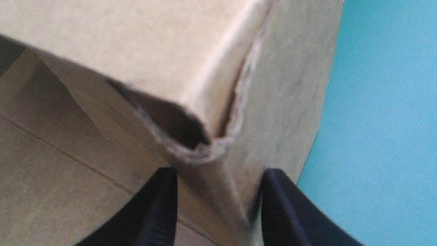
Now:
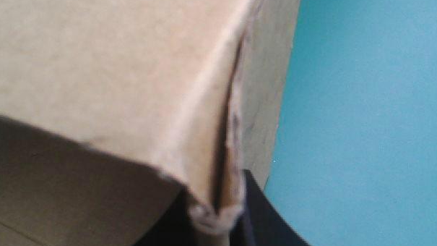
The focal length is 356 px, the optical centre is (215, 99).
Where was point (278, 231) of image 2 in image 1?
on the gripper
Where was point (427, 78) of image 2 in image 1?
out of view
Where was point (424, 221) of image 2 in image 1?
out of view
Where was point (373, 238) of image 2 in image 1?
[407, 165]
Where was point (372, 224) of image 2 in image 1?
[406, 152]
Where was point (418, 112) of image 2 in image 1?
out of view
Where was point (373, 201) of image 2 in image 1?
[407, 131]
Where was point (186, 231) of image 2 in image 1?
on the gripper
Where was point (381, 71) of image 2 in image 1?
[420, 3]
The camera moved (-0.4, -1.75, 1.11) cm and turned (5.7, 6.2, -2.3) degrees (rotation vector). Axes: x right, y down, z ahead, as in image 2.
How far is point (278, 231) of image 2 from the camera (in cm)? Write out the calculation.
In image 1: it moves with the camera, so can't triangulate
Depth: about 8.1 cm
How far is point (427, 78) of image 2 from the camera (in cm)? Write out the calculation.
In image 1: out of view, so can't triangulate
Depth: about 28.7 cm
